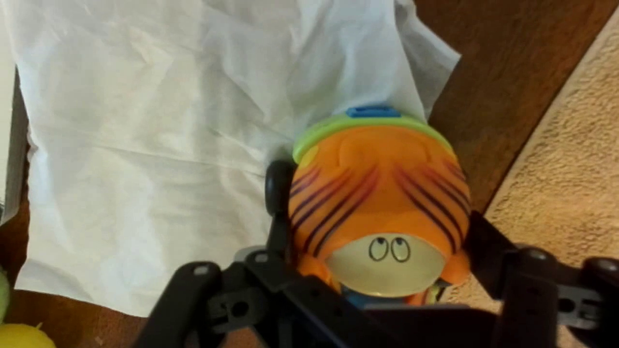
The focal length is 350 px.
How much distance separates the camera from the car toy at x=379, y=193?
The car toy at x=379, y=193 has a depth from the camera of 0.127m.
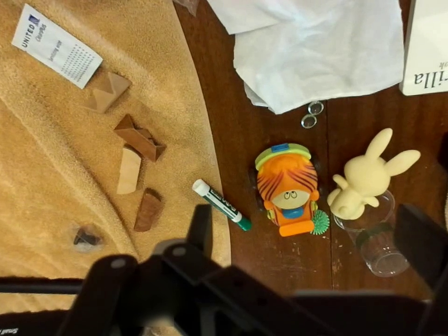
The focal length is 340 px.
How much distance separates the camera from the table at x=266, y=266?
The table at x=266, y=266 has a depth from the camera of 0.597m.
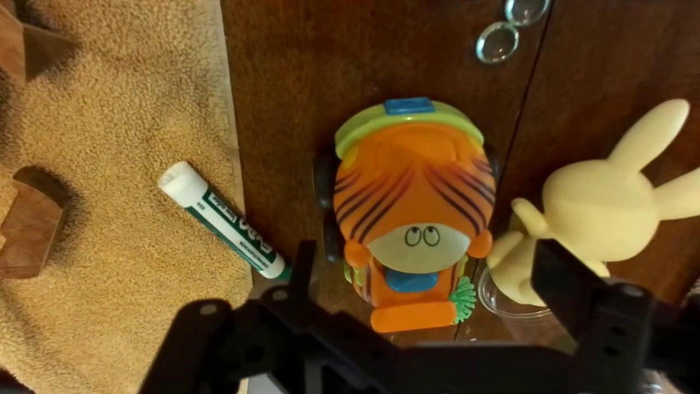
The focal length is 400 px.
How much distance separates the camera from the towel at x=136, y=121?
The towel at x=136, y=121 has a depth from the camera of 0.196m.
